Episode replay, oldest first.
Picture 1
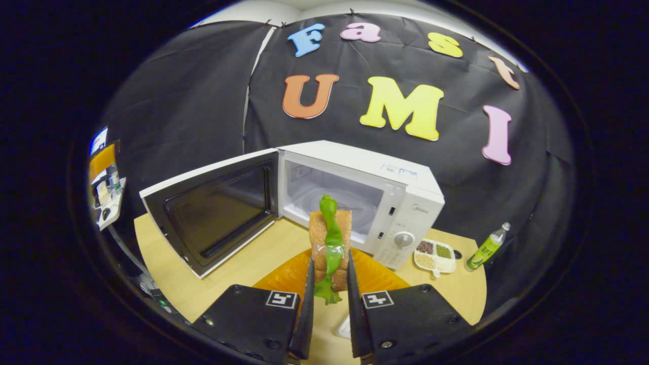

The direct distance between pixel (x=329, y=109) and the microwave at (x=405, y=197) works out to 57 centimetres.
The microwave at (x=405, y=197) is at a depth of 28 centimetres.
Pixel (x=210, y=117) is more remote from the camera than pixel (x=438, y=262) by 35 centimetres.
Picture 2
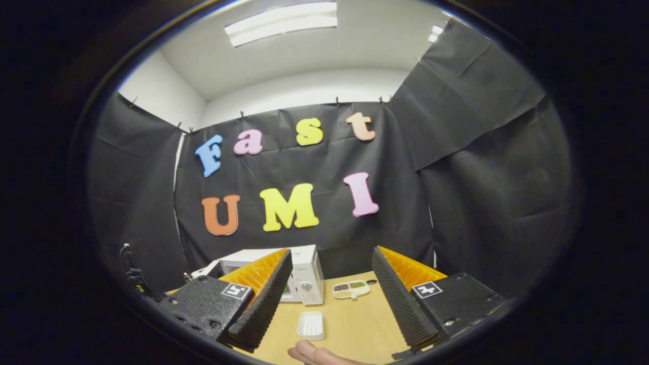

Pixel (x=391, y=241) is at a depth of 91 centimetres.
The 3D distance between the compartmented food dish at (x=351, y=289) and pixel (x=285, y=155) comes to 98 centimetres.
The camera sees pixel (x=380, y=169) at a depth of 103 centimetres.
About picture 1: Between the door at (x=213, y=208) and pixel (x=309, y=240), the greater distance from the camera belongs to pixel (x=309, y=240).
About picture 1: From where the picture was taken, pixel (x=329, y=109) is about 65 centimetres away.
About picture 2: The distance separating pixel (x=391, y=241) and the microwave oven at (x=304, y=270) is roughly 64 centimetres.
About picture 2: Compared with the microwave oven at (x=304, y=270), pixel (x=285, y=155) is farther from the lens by 56 centimetres.
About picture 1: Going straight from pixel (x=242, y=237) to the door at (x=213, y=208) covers 14 centimetres.
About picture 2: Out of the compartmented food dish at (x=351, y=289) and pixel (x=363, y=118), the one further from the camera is pixel (x=363, y=118).
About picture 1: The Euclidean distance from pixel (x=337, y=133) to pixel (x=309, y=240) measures 51 centimetres.
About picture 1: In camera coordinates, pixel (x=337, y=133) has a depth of 68 centimetres.
